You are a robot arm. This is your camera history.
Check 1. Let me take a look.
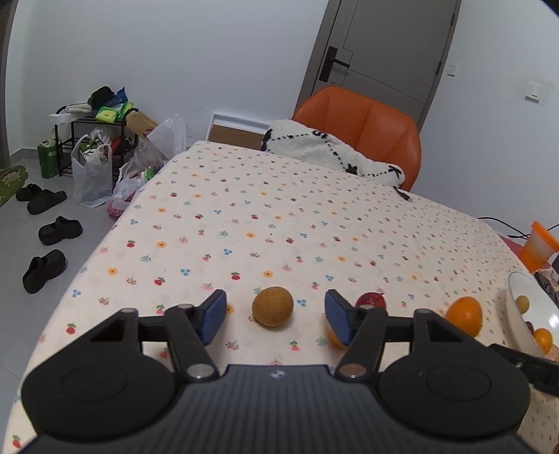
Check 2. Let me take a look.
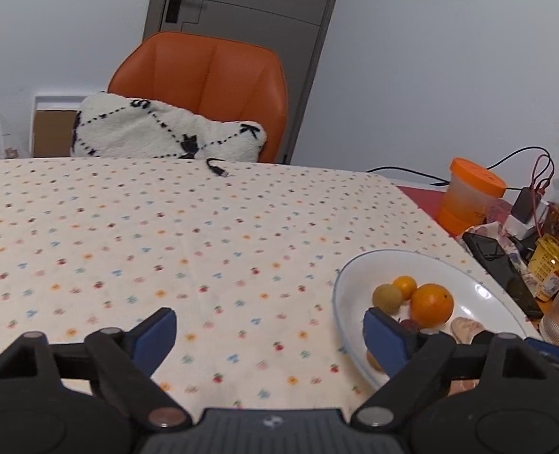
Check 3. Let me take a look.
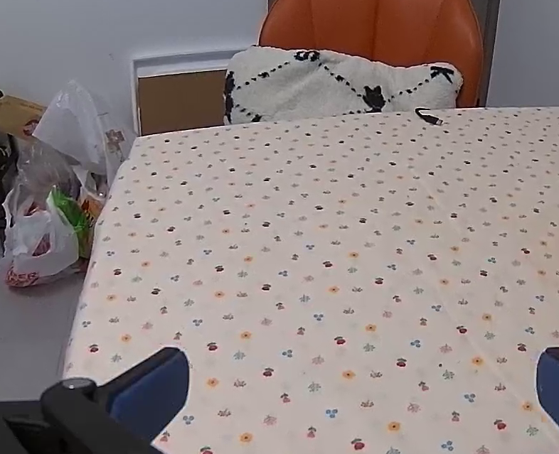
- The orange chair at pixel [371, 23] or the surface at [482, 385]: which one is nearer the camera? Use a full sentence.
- Between the surface at [482, 385] and the orange chair at pixel [371, 23], the nearer to the camera turns out to be the surface at [482, 385].
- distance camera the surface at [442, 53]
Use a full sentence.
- The z-distance from the camera to the surface at [442, 53] is 104.0 cm.
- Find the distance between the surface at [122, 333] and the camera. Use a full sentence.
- In camera coordinates, the surface at [122, 333] has a depth of 38.3 cm.
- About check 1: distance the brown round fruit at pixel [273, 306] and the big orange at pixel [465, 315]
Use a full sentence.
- The brown round fruit at pixel [273, 306] and the big orange at pixel [465, 315] sit about 17.0 cm from each other.
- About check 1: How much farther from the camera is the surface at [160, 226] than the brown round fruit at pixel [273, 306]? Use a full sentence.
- The front-to-back separation from the brown round fruit at pixel [273, 306] back to the surface at [160, 226] is 5.7 cm.
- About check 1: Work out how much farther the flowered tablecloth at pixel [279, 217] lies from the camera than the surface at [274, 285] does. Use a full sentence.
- From the camera, the flowered tablecloth at pixel [279, 217] is more distant than the surface at [274, 285] by 8.2 cm.
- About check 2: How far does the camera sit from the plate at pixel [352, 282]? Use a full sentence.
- From where the picture was taken, the plate at pixel [352, 282] is about 30.4 cm away.
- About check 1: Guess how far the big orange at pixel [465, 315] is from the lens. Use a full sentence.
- Seen from the camera, the big orange at pixel [465, 315] lies at a depth of 17.6 cm.
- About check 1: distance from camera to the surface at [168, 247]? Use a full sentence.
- In camera coordinates, the surface at [168, 247] has a depth of 19.9 cm.
